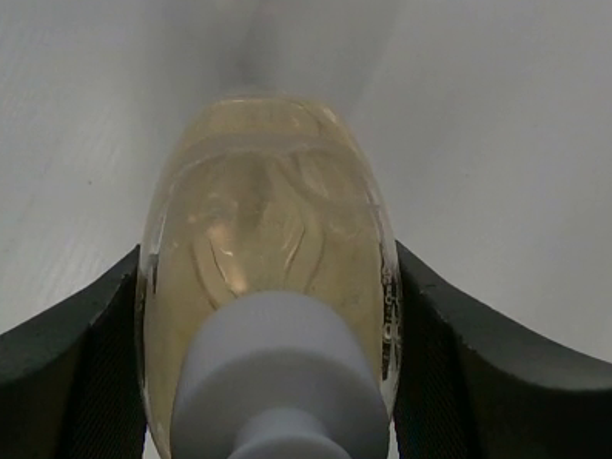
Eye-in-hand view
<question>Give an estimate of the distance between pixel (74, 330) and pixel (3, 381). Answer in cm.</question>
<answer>It comes to 2.4cm.</answer>
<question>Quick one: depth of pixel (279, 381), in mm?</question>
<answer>Roughly 84mm from the viewpoint.</answer>
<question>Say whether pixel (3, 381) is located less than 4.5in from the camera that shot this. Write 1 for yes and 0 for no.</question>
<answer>1</answer>
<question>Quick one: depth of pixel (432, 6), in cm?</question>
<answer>Around 28.0cm.</answer>
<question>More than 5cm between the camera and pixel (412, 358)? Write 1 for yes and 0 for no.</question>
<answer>1</answer>
